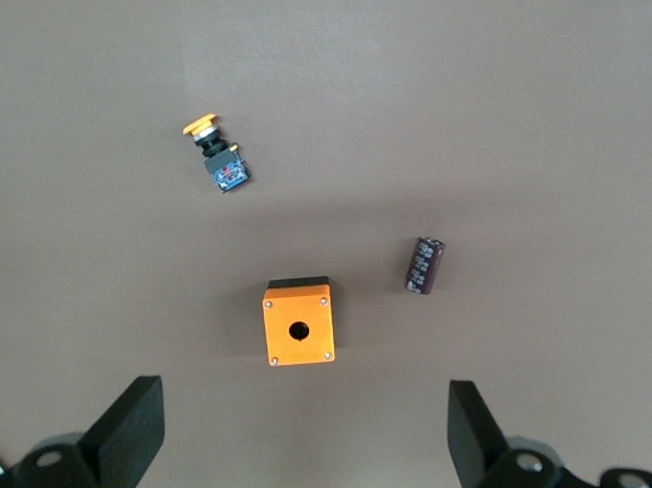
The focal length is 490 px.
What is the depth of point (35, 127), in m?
0.527
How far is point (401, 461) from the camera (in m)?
0.629
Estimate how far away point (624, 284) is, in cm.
59.3
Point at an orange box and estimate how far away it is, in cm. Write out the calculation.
Pixel: (298, 319)
Endpoints: (295, 279), (301, 363)
Span in the image = sqrt((301 - 295)^2 + (363 - 279)^2) = 84 px
Physical span ≈ 9.2 cm
Depth = focal length * physical span / span in the image = 490 * 9.2 / 84 = 53.7 cm
